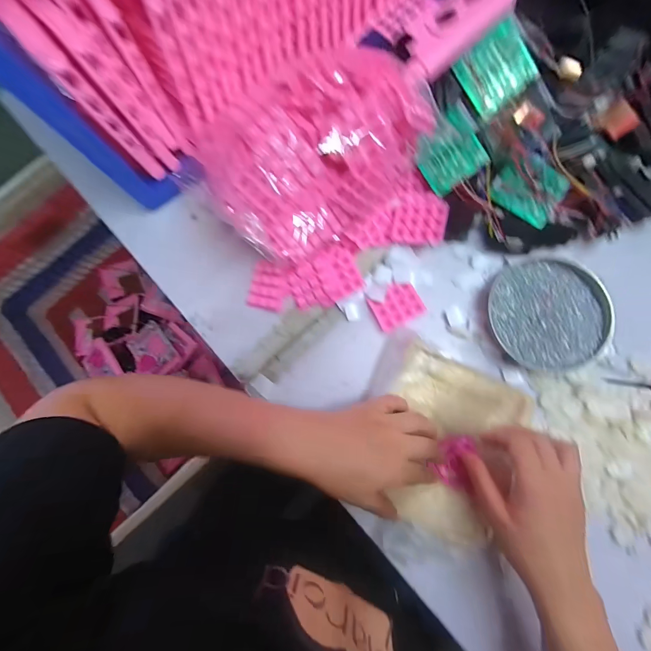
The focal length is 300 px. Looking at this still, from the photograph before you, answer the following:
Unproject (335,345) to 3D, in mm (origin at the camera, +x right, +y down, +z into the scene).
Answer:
(13, 25, 382)

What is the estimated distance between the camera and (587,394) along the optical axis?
0.350m

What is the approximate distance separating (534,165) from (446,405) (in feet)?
0.969

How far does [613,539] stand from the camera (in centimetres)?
33.0

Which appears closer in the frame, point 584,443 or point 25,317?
point 584,443

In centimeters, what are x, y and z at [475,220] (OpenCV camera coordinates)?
(19.1, -13.3, 38.3)

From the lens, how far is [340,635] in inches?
7.79

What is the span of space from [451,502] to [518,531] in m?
0.069

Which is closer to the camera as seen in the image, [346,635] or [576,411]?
[346,635]

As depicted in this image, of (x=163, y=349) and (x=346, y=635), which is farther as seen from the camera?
(x=163, y=349)

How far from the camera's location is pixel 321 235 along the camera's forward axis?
34.0 centimetres

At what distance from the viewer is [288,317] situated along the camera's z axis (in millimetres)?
380

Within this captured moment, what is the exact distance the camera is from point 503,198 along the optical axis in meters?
0.359

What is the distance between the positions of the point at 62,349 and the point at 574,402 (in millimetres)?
1364

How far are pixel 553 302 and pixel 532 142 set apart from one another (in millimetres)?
187

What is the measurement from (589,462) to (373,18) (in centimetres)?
59.9

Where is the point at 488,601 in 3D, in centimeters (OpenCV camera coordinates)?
(17.9, 30.3, 33.0)

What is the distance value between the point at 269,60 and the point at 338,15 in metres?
0.107

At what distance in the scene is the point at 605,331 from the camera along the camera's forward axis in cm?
34.8

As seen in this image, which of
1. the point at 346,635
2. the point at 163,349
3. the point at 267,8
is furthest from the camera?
the point at 163,349

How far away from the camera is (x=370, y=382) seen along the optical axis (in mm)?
361

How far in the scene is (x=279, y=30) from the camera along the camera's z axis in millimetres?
346

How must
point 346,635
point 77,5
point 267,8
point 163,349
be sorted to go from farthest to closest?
point 163,349
point 267,8
point 77,5
point 346,635
